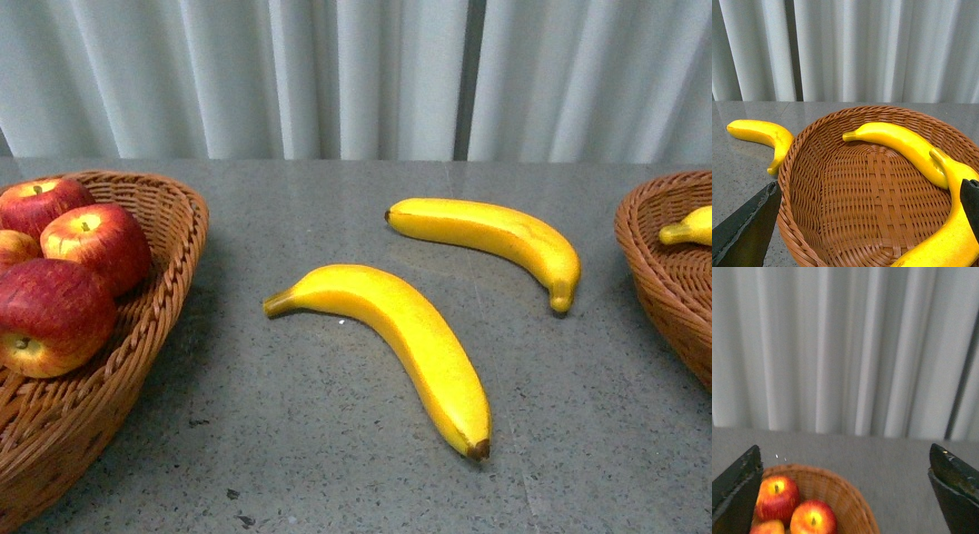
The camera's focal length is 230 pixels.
- relative position of the apple basket at pixel column 845, row 491 wrt fingertips in gripper coords
- 34 millimetres right / 239 millimetres down / 165 millimetres forward
